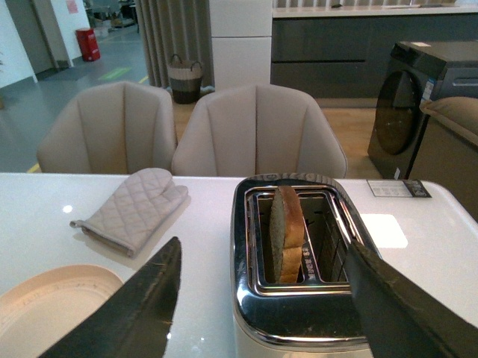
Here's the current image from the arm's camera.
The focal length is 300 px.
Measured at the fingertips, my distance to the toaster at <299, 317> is 17.7 centimetres.
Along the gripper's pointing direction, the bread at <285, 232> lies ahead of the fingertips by 15.0 centimetres.
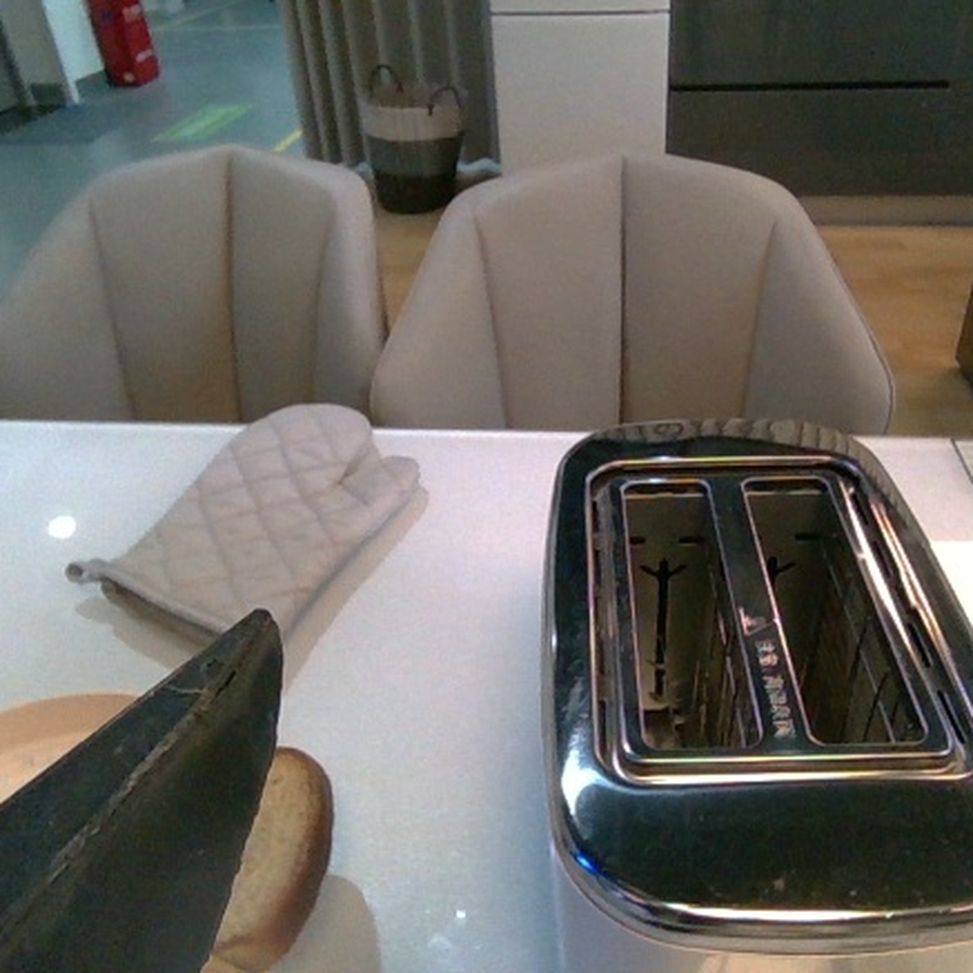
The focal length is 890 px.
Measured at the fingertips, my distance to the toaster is 22.0 centimetres.
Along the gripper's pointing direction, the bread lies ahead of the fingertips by 16.0 centimetres.
